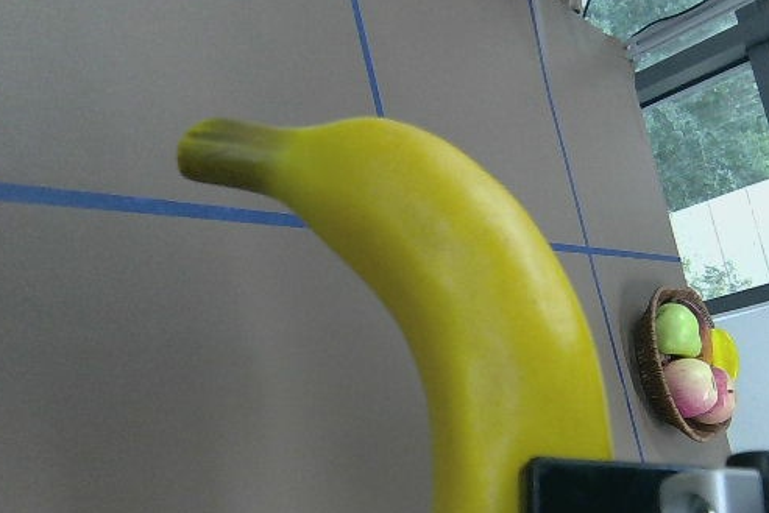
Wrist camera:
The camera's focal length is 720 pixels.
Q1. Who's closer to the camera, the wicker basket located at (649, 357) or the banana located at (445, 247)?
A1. the banana

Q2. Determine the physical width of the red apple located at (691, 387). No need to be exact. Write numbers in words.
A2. six centimetres

